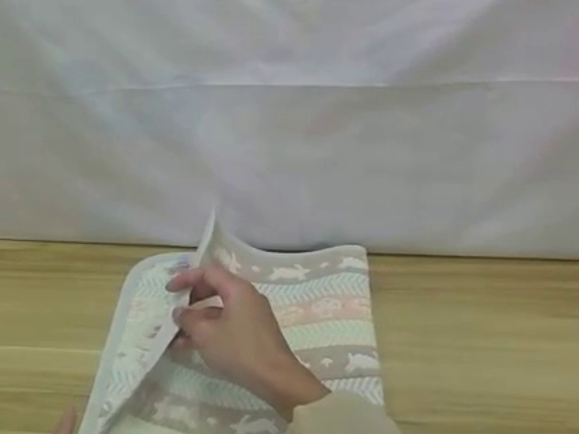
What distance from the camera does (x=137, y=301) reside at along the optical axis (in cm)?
65.9

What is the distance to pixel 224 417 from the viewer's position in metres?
0.556

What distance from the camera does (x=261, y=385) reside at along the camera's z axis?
449 mm

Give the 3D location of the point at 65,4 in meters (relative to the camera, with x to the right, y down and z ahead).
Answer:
(-0.199, -0.209, 0.531)

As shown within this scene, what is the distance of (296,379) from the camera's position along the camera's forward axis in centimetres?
44.8

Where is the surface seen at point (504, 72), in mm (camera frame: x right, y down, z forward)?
(193, -145, 565)

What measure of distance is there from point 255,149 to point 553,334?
1.134ft

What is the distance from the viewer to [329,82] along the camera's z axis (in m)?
0.581

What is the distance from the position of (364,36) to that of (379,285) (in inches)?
11.56

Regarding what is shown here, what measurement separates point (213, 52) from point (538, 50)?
0.289 metres

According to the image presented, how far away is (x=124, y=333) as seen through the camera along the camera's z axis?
629 millimetres

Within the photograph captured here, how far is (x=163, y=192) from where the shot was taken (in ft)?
2.186

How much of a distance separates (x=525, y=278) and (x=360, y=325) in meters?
0.205

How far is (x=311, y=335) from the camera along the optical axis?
605mm

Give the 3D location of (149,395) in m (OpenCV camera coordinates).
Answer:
(-0.114, 0.159, 0.519)

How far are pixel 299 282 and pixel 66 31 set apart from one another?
35.8cm

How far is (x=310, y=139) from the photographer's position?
62.2 cm
